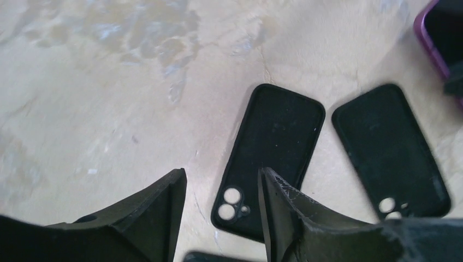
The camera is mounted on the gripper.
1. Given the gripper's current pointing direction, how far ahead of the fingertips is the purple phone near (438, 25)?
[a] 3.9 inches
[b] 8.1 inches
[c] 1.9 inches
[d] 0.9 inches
[a] 3.9 inches
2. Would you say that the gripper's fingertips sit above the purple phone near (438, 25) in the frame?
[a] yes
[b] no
[b] no
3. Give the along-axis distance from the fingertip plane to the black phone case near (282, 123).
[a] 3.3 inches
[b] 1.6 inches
[a] 3.3 inches
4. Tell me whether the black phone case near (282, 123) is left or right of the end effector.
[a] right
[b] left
[a] right
